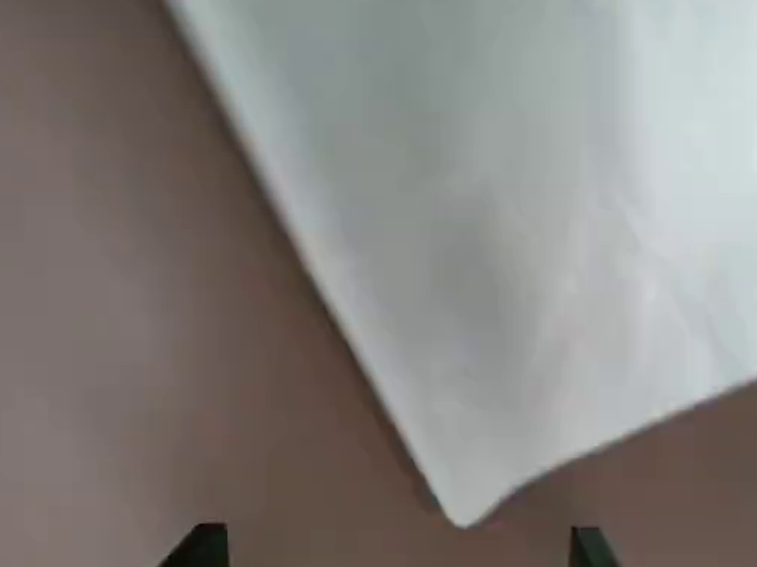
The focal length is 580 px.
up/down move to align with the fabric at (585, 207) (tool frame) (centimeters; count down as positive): -11.2
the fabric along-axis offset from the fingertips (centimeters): 23.7
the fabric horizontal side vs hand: right
